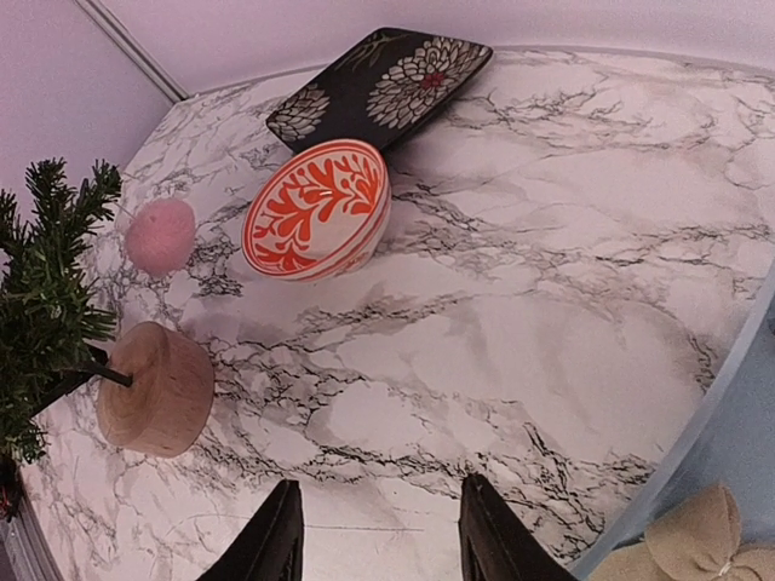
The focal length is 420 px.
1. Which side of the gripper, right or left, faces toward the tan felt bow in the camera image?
Right
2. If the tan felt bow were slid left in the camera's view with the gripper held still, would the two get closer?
Yes
